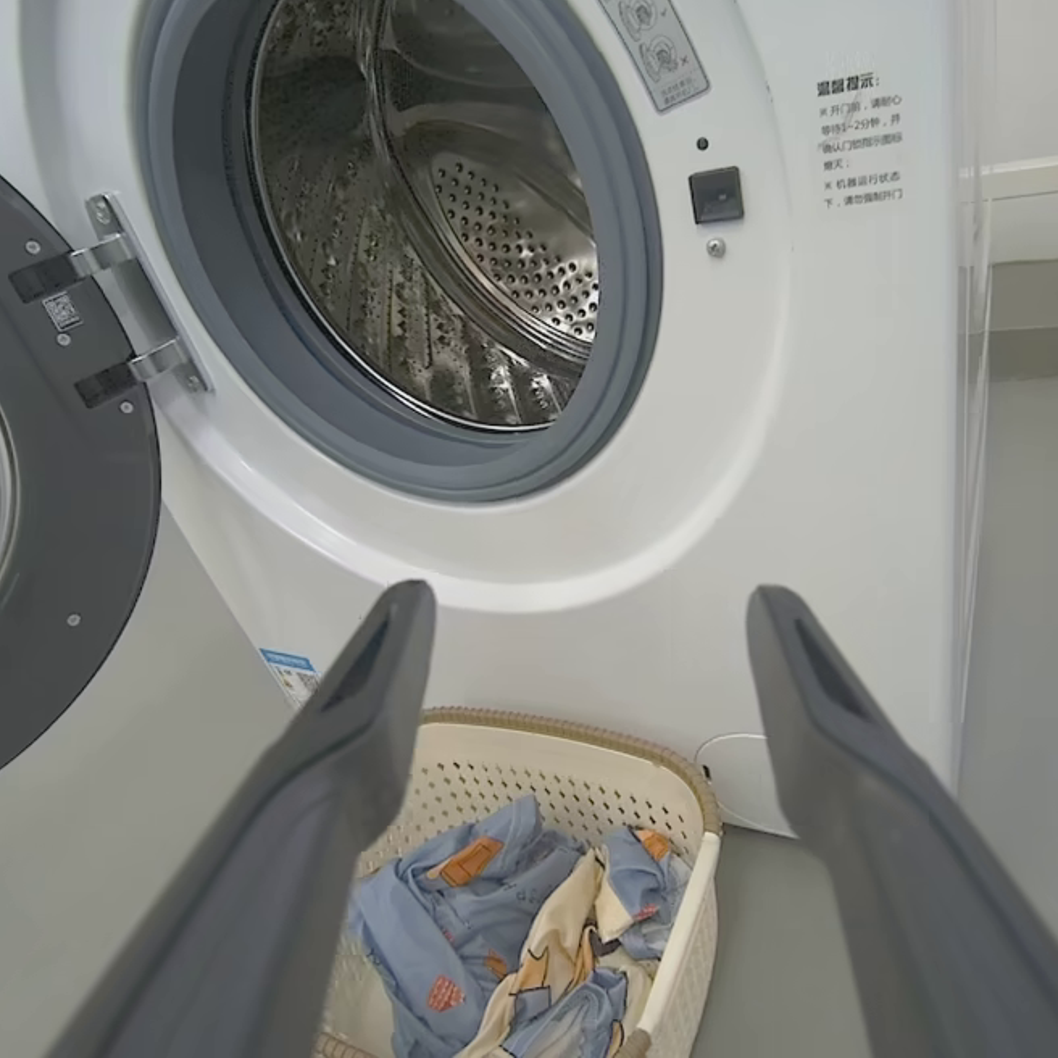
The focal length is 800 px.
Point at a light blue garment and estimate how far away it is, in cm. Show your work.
Position in the image: (428, 923)
Opposite edges: (384, 980), (568, 873)
Size in the image = √((568 − 384)² + (980 − 873)²) = 213 px
Actual size ≈ 12.2 cm
Distance = focal length × actual size ÷ size in the image = 800 × 12.2 ÷ 213 = 45.8 cm
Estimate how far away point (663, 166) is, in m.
0.326
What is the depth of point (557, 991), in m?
0.427
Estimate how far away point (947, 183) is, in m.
0.273
